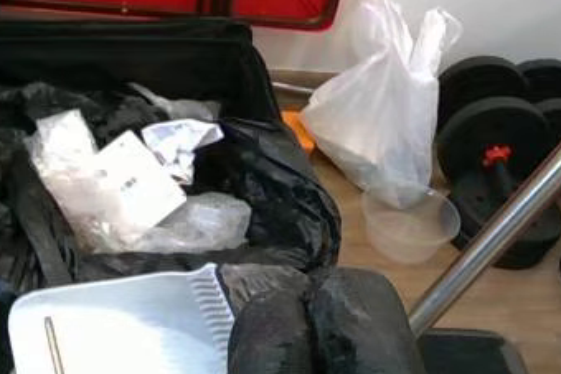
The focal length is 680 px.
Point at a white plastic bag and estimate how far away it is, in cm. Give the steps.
Location: (370, 117)
Endpoints: (350, 179), (434, 9)
Apparent span = √((434 − 350)² + (179 − 9)²) = 190 px
Real span ≈ 34.8 cm
Depth = focal length × real span ÷ apparent span = 680 × 34.8 ÷ 190 = 124.5 cm
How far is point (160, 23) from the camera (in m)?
0.96
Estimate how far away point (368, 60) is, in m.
1.24
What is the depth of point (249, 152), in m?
0.89
